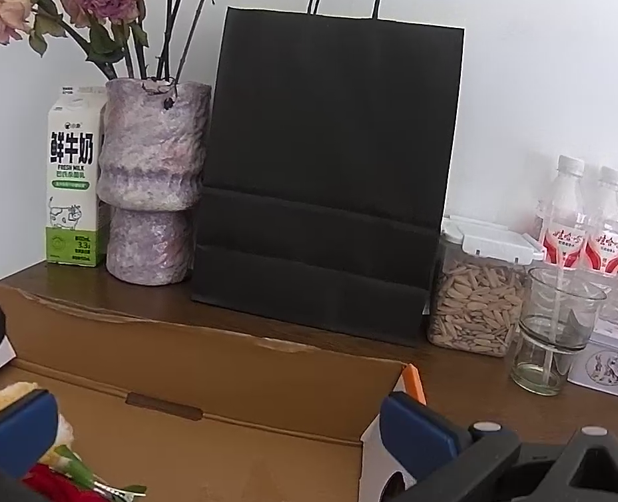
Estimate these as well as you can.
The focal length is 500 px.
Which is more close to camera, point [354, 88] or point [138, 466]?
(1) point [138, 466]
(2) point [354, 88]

(1) point [138, 466]

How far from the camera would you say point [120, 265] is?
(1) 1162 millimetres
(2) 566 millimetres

(2) 566 millimetres

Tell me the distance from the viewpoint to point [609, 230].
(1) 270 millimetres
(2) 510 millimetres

(2) 510 millimetres

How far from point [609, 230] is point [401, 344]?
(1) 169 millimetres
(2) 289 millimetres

(2) 289 millimetres

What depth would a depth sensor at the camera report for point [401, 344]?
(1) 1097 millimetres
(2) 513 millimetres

(2) 513 millimetres

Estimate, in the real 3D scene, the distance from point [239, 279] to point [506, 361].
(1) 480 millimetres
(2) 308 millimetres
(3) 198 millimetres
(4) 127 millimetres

(2) 308 millimetres

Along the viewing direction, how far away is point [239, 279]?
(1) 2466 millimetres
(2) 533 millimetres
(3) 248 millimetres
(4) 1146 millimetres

(2) 533 millimetres

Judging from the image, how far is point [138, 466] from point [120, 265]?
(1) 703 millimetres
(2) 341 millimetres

(2) 341 millimetres

